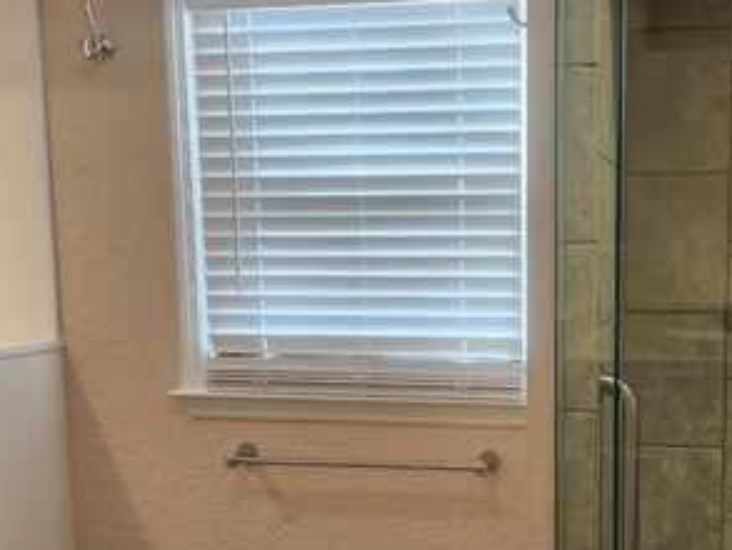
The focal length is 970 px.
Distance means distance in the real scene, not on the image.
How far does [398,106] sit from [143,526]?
3.97 ft

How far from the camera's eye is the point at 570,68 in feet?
5.73

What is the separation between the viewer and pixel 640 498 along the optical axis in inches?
70.5

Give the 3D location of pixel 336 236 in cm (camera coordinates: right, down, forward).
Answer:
(-6, -9, 235)

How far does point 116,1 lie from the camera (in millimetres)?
2476

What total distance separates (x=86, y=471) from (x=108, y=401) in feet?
0.63

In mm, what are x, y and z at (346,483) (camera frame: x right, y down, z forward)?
(-46, 499, 2315)

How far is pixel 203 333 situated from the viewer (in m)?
2.45

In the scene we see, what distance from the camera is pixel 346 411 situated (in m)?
2.31

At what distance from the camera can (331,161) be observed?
2.34 m

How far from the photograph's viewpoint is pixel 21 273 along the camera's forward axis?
2.55 metres

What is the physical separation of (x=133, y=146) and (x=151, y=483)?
2.69ft

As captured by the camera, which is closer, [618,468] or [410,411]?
[618,468]

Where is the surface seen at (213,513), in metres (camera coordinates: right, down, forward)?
(-0.37, 0.59, 2.43)

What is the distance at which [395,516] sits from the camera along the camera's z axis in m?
2.28

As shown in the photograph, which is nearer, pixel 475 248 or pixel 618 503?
pixel 618 503

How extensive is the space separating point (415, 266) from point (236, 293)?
46 cm

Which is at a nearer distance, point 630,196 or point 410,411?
point 630,196

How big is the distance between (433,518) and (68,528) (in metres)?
0.94

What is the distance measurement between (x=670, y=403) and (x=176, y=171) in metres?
1.30

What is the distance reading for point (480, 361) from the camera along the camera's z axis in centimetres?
221
